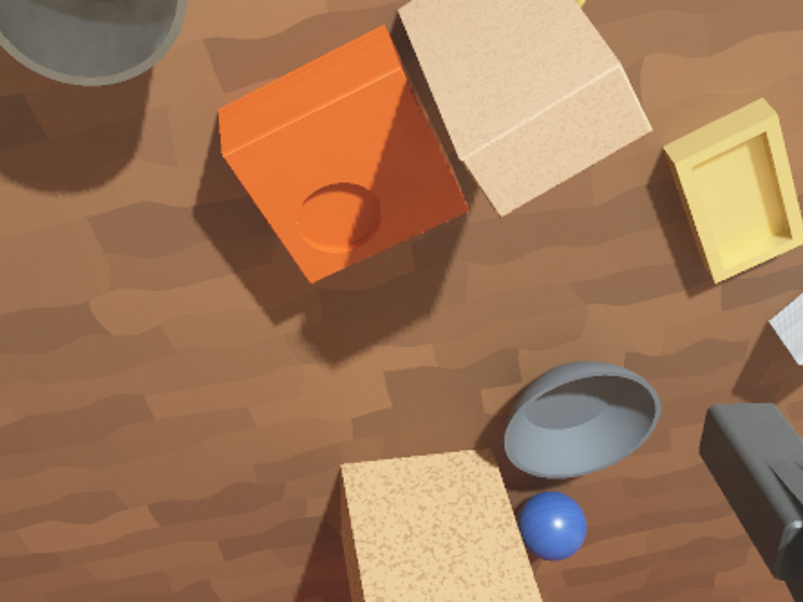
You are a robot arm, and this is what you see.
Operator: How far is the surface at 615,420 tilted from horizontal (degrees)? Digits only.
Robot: 50
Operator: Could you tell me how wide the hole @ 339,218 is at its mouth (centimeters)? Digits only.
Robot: 4
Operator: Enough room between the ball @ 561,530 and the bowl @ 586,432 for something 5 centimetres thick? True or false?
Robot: false
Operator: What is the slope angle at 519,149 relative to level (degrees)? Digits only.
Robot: 0
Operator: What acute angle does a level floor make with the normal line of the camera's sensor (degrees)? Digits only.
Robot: 47
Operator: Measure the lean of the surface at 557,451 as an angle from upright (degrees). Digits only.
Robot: 36
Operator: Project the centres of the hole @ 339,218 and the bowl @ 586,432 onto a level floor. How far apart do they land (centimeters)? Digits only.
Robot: 21
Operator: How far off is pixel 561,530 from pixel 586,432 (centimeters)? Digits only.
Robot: 6
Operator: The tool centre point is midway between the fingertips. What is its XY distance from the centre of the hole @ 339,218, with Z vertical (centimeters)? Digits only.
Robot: 14
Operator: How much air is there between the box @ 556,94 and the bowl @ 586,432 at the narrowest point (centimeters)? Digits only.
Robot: 19
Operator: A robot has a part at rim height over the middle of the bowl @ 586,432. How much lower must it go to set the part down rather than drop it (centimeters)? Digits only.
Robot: 2
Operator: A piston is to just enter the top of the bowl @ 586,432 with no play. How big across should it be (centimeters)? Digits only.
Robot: 8
